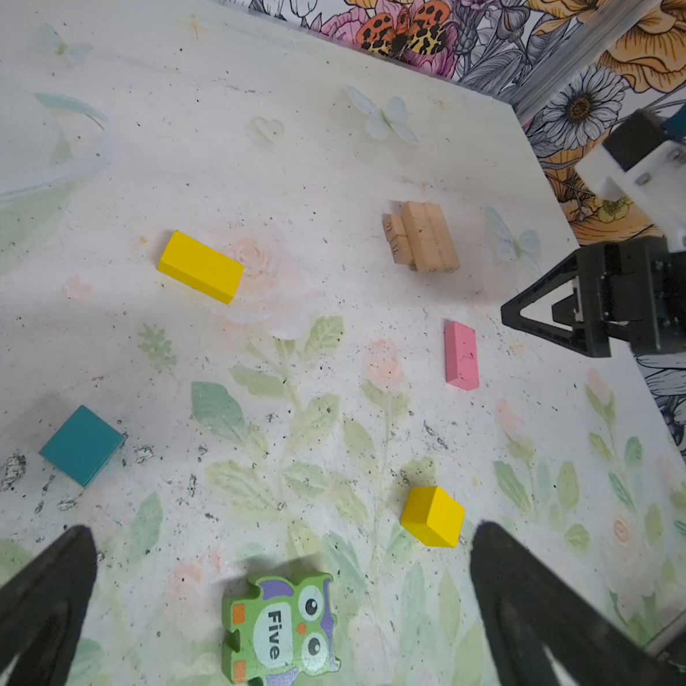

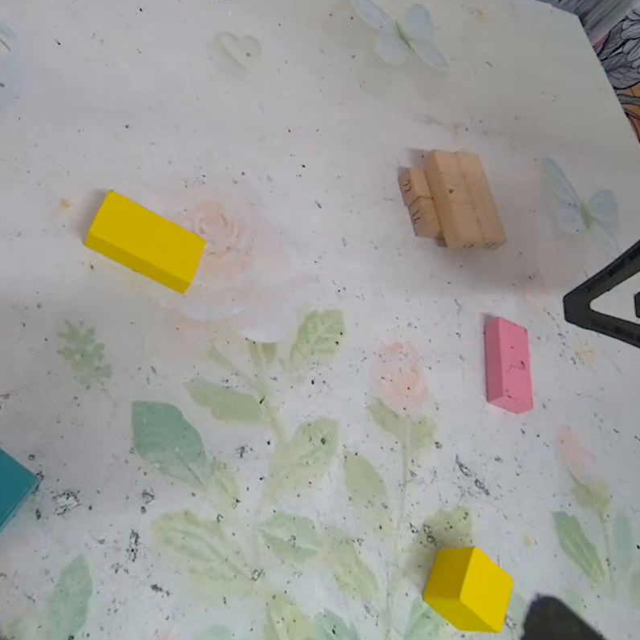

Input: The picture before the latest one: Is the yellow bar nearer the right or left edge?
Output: left
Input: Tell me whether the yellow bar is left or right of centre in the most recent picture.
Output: left
